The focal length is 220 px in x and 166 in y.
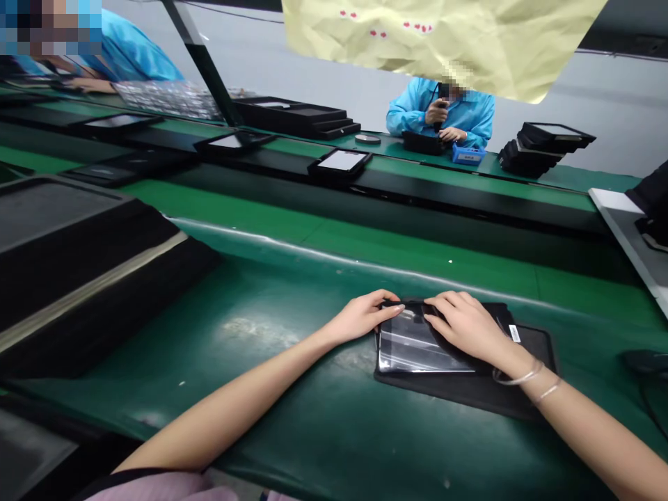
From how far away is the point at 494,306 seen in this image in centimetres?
30.0

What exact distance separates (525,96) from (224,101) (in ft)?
3.895

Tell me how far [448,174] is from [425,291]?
2.085ft

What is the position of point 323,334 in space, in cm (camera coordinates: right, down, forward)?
(-1.1, 14.1, 29.9)

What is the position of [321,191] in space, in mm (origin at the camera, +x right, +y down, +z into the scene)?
(-29, -218, 663)

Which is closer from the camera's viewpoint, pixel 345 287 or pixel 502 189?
pixel 345 287

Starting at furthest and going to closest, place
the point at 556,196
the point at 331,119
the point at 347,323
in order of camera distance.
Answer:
the point at 331,119 → the point at 556,196 → the point at 347,323

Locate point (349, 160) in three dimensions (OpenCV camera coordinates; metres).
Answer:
(0.057, -0.412, 0.786)

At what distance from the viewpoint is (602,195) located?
518 mm

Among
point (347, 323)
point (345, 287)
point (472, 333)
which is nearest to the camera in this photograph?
point (472, 333)

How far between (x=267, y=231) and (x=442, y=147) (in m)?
0.812

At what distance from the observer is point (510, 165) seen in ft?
2.240

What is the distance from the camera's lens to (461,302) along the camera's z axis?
0.879ft

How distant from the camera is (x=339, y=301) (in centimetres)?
39.2

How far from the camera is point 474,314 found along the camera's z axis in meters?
0.242

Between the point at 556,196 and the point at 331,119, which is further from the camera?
the point at 331,119

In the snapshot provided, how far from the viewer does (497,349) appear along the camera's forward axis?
211mm

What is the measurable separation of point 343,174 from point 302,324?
59.3 centimetres

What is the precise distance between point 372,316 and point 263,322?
18.0 centimetres

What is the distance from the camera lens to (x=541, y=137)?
56.4cm

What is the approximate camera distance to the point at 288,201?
64.1 cm

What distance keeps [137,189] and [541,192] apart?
1.177 m
